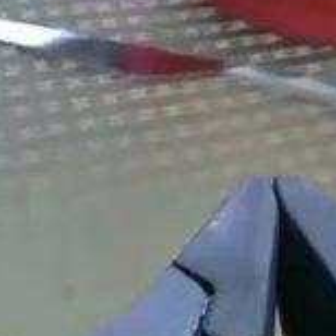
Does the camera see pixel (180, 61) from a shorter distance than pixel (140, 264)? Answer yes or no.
no
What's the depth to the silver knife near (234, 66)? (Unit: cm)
Somewhere near 29.2 cm.
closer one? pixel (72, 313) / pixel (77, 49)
The closer one is pixel (72, 313).
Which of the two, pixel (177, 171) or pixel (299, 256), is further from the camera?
My answer is pixel (177, 171).
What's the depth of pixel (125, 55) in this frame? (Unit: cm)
29.1 cm from the camera.
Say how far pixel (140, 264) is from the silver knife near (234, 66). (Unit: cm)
My estimate is 10.1 cm.
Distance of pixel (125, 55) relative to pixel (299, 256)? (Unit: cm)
My estimate is 21.7 cm.
